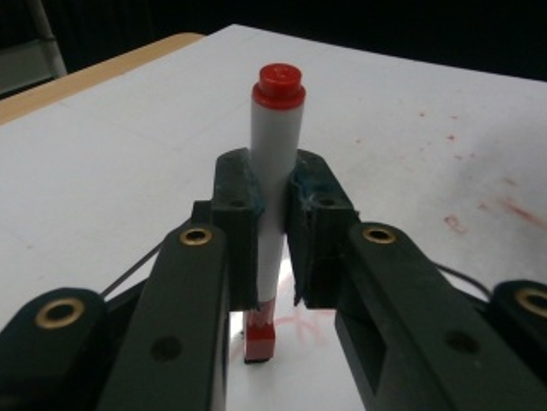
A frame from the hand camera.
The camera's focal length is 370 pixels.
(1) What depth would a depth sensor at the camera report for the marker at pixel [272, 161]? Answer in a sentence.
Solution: The depth is 9.6 cm.
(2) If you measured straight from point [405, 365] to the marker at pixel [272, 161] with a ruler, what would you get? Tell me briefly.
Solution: Around 5.6 cm.
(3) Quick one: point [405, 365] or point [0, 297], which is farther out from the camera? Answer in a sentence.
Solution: Point [0, 297] is the more distant one.
